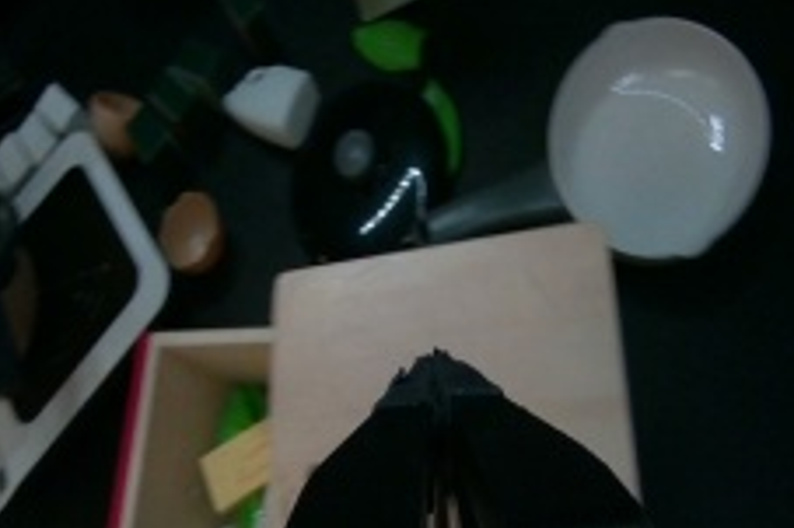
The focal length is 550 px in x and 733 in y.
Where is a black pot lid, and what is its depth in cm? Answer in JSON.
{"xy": [372, 166], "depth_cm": 36.3}
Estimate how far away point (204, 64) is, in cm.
42.3
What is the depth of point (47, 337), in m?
0.375
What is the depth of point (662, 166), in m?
0.343
